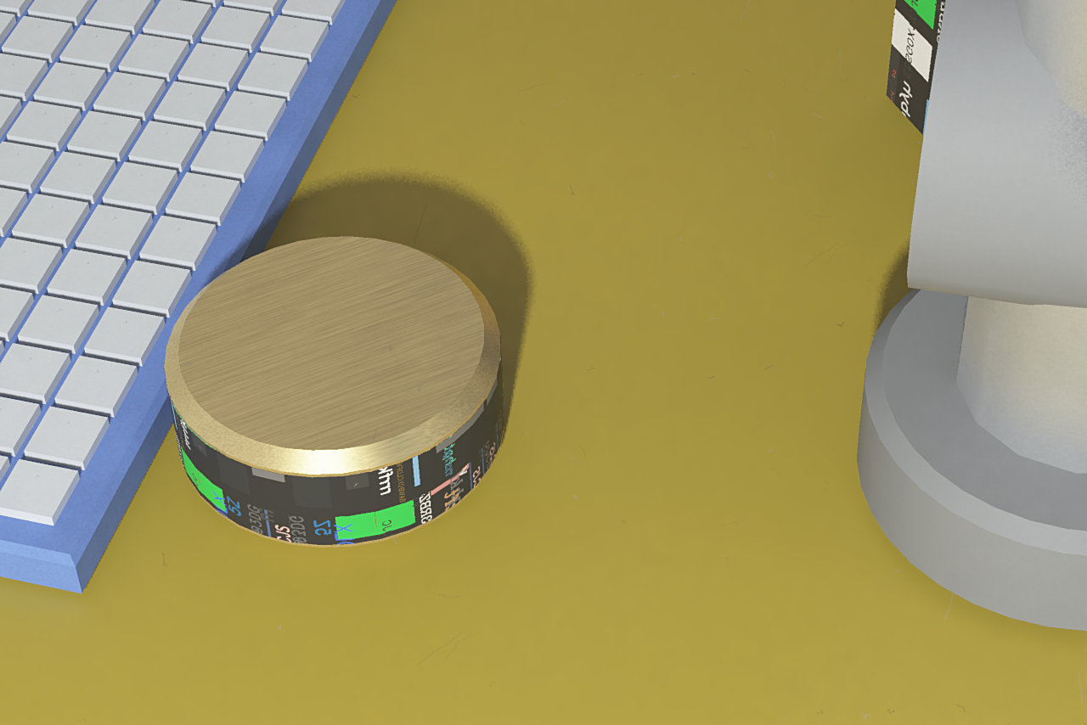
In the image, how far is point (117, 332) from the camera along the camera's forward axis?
624 millimetres

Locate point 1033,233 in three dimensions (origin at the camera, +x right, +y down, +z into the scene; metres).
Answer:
(0.103, -0.027, 0.498)

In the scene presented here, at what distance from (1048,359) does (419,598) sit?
6.39 inches

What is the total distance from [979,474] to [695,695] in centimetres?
8.5

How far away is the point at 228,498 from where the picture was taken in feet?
1.922

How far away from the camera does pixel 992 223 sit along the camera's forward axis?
1.636ft

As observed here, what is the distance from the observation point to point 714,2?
2.457ft

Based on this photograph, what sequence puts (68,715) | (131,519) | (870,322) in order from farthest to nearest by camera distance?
1. (870,322)
2. (131,519)
3. (68,715)

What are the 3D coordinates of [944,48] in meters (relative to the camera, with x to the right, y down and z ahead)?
(0.084, -0.065, 0.493)

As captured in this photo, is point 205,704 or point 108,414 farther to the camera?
point 108,414

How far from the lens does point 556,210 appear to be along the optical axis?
68.0 cm

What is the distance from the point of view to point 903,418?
0.570 meters

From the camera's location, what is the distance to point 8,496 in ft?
1.914

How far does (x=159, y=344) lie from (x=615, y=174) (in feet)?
0.486

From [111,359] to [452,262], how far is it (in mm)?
102

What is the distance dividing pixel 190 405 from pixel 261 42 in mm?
173

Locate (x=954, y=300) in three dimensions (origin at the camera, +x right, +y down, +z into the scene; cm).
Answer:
(10.4, -1.6, 59.9)

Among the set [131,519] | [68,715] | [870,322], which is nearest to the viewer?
[68,715]

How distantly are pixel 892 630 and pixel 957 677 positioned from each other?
2.0 centimetres

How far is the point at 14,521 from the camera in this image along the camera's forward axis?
0.581 metres

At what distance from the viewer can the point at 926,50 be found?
68.0 centimetres
